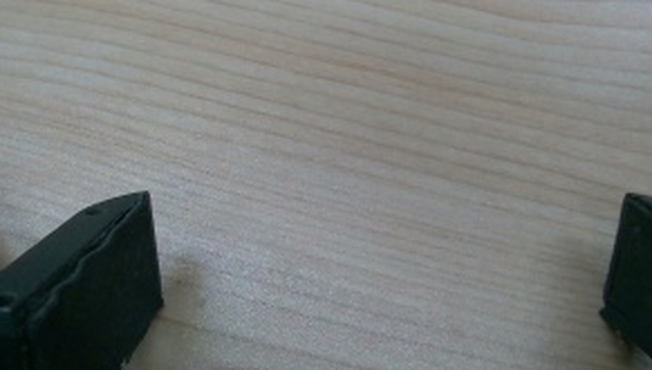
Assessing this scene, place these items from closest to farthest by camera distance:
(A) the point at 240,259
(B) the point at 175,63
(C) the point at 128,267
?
(C) the point at 128,267 → (A) the point at 240,259 → (B) the point at 175,63

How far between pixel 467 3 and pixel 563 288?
80 mm

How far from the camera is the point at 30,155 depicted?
114 millimetres

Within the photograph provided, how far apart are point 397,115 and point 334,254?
1.49 inches

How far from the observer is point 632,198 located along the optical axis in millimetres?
77

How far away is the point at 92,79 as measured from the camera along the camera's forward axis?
12.4 centimetres

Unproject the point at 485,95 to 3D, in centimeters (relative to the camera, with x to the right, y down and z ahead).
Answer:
(3.9, -2.2, 11.9)

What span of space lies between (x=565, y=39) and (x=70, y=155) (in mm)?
127

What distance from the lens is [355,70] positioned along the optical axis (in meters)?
0.12

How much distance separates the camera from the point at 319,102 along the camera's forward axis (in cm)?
11.9

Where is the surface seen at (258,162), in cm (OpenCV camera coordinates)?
(-1.5, -0.5, 11.2)

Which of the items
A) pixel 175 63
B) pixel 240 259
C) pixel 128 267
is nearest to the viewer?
pixel 128 267

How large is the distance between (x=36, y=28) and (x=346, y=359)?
0.390 ft

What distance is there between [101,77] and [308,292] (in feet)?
0.25

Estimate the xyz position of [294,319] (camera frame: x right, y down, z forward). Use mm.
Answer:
(-6, 26, 96)

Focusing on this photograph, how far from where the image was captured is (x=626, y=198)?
0.08 m

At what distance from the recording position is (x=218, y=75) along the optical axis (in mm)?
124

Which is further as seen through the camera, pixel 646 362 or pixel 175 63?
pixel 175 63

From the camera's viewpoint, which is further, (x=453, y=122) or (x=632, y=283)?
(x=453, y=122)

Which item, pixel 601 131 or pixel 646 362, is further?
pixel 601 131

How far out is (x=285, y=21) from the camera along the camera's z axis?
0.13 metres

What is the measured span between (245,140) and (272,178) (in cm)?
1.2

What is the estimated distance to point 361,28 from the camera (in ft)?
0.42
